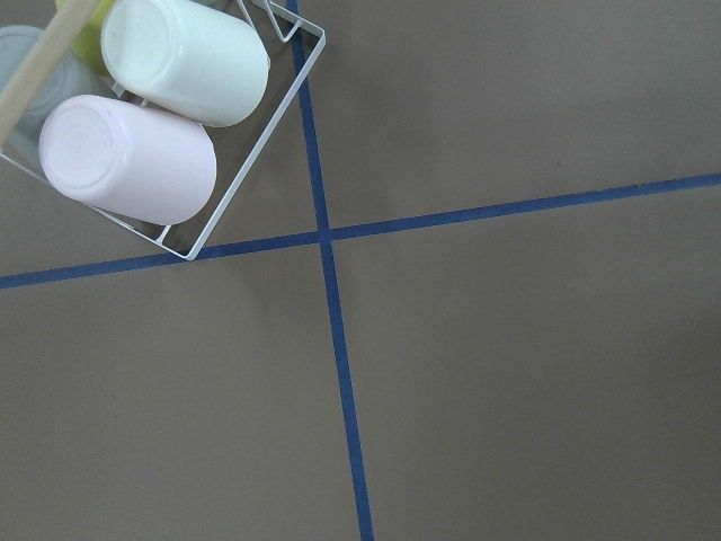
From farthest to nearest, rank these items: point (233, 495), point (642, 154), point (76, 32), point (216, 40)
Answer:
point (642, 154)
point (233, 495)
point (216, 40)
point (76, 32)

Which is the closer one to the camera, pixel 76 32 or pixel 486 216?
pixel 76 32

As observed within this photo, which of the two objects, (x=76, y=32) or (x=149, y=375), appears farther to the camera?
(x=149, y=375)

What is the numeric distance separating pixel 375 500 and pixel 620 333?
0.782ft

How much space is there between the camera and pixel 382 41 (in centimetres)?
45.9

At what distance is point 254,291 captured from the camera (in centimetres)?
43.1

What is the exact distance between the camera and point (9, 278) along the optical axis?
43.2 centimetres

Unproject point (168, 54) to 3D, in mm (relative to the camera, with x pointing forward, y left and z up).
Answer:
(289, 106, 121)

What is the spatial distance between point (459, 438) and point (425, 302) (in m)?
0.11

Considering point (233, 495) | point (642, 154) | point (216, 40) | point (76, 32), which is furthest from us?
point (642, 154)

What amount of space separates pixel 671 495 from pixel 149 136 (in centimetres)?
45.7

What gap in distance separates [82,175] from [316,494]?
284 mm

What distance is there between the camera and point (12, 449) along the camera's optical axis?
16.33 inches

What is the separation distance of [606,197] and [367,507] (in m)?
0.32

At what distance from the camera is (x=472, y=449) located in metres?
0.41

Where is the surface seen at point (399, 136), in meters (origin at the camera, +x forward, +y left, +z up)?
(0.448, -0.033, 0.117)

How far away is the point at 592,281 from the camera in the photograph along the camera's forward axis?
43.2 centimetres

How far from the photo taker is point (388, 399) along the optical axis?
16.53 inches

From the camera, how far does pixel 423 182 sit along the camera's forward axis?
44.3cm

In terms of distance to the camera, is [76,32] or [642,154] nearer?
[76,32]

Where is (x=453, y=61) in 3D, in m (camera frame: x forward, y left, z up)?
(0.456, -0.080, 0.185)

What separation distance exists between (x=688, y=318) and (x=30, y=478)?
21.41 inches

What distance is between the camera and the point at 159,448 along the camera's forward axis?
16.33 inches
